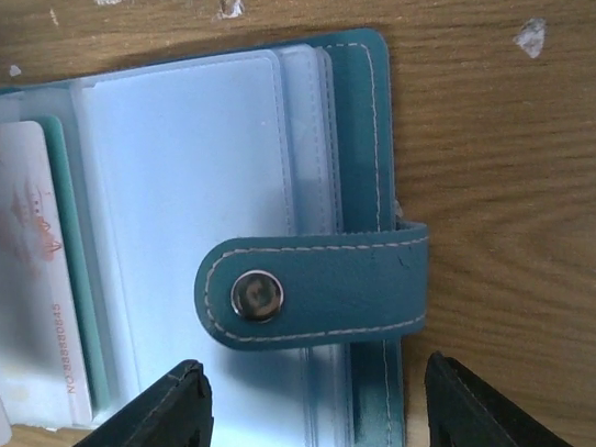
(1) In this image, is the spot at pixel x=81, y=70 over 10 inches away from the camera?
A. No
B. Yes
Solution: A
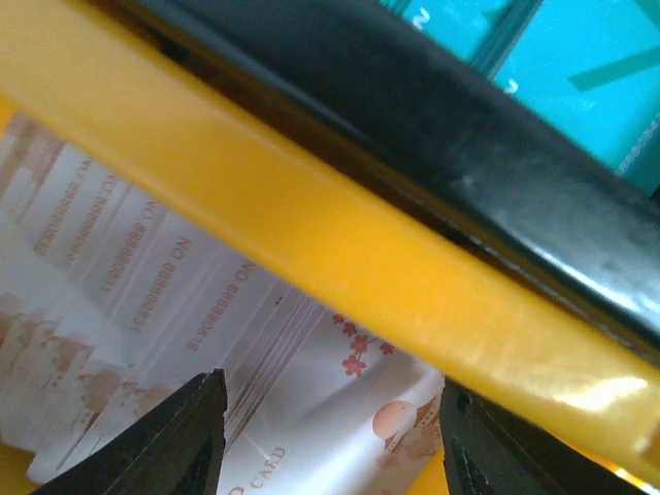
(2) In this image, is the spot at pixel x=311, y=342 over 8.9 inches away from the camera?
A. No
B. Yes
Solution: A
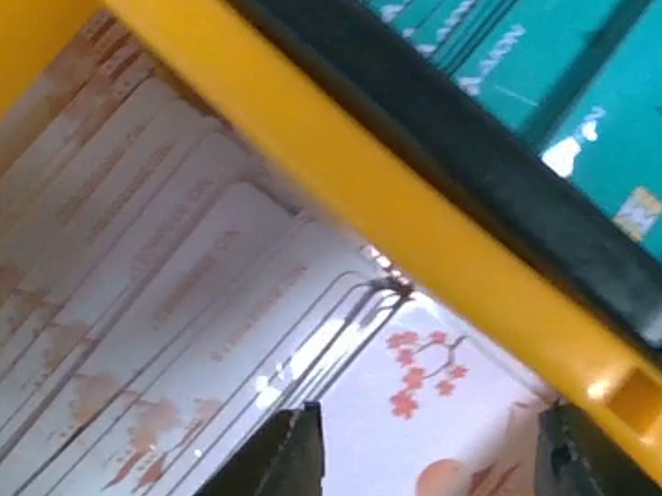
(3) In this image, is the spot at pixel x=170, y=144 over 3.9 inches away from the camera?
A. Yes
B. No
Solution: A
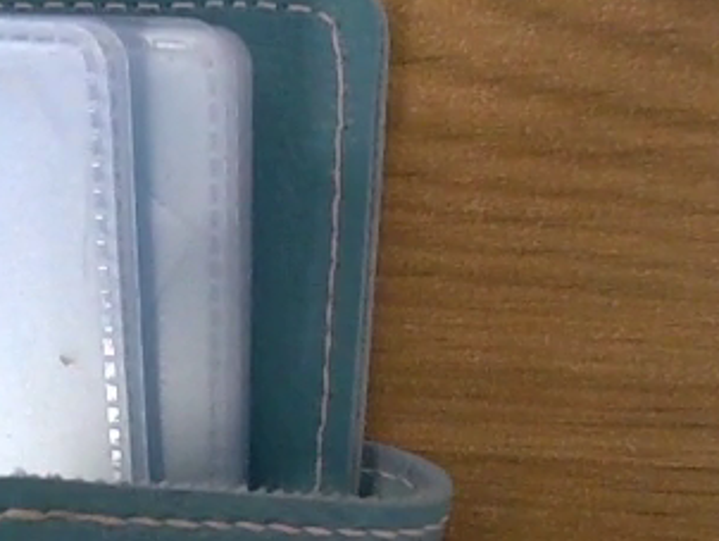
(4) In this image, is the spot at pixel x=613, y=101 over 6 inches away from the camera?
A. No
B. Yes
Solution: A
